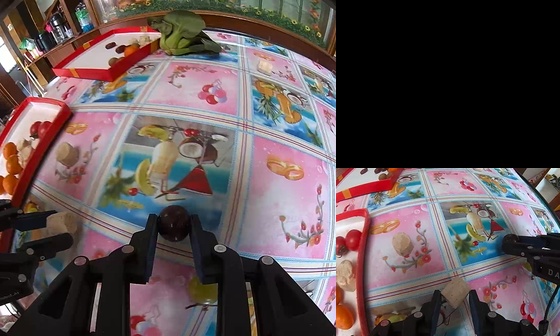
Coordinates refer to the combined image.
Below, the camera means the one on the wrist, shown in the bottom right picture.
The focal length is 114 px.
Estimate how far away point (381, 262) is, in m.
0.135
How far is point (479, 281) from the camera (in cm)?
15.5
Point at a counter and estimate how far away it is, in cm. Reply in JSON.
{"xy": [478, 189], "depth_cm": 23.3}
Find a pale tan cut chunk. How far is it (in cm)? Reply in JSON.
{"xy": [455, 292], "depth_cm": 11.0}
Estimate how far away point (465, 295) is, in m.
0.112
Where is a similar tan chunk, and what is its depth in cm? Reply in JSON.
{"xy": [403, 244], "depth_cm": 12.9}
